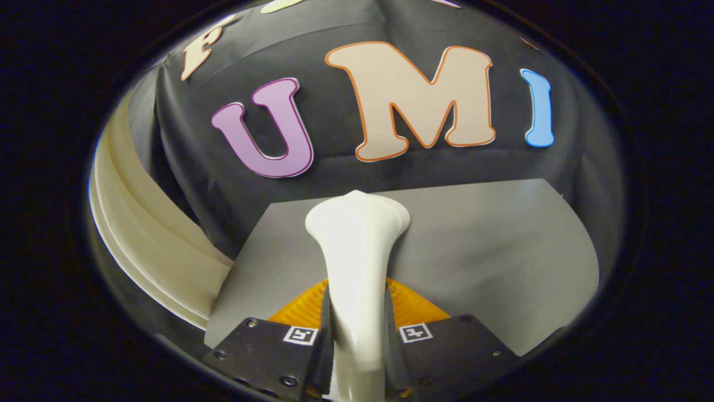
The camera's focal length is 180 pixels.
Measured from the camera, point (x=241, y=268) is 22.9 cm away.
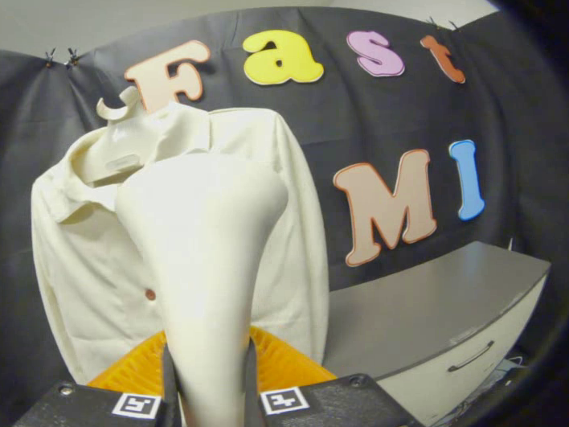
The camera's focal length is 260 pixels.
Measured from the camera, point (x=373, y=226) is 75.2 cm away.
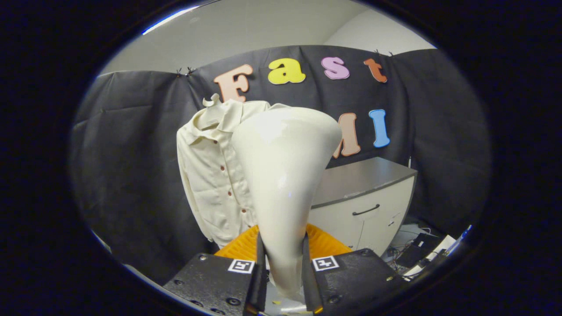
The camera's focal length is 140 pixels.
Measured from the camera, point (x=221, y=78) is 75.7 cm away.
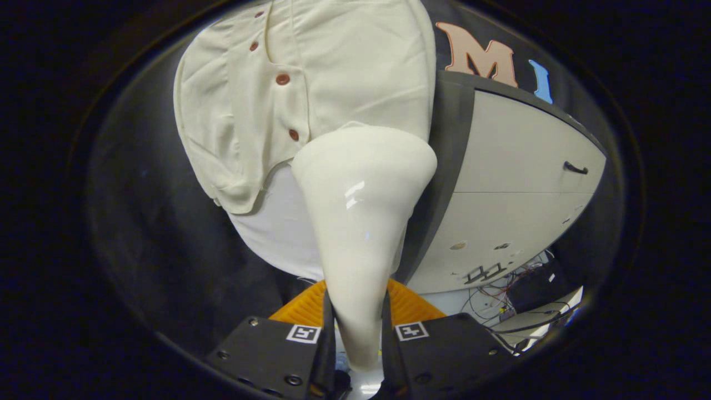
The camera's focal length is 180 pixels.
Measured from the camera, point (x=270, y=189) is 21.1 cm away.
